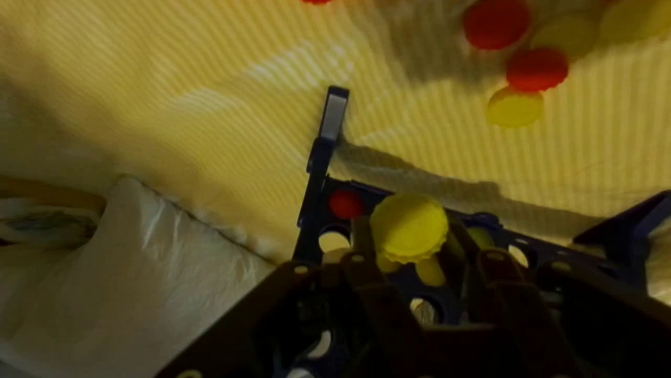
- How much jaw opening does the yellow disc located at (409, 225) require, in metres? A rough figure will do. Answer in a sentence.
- From the image, the width of the yellow disc located at (409, 225) is estimated at 0.03 metres.
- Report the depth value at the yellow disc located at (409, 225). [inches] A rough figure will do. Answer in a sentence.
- The depth of the yellow disc located at (409, 225) is 6 inches.
